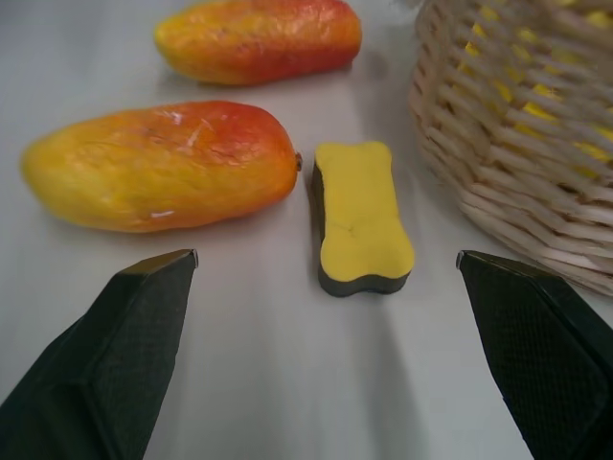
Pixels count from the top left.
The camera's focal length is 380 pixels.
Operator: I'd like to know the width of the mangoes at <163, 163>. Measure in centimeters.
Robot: 5.0 centimeters
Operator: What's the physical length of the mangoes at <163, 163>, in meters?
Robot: 0.106 meters
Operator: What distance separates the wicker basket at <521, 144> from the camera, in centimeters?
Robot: 13.8 centimeters
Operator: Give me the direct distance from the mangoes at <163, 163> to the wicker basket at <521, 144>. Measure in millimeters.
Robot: 134 millimeters
